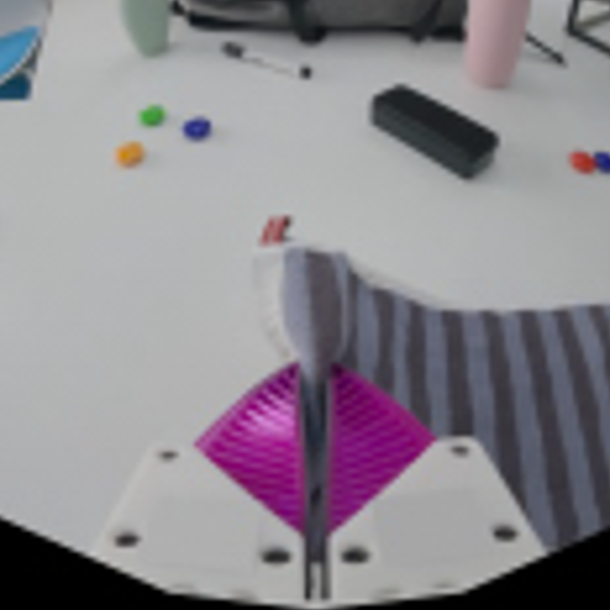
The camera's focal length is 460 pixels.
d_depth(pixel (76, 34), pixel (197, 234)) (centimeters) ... 28.6
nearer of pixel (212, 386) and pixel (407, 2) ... pixel (212, 386)
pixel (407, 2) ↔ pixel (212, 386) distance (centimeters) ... 57.3
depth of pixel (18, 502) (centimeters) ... 22.6
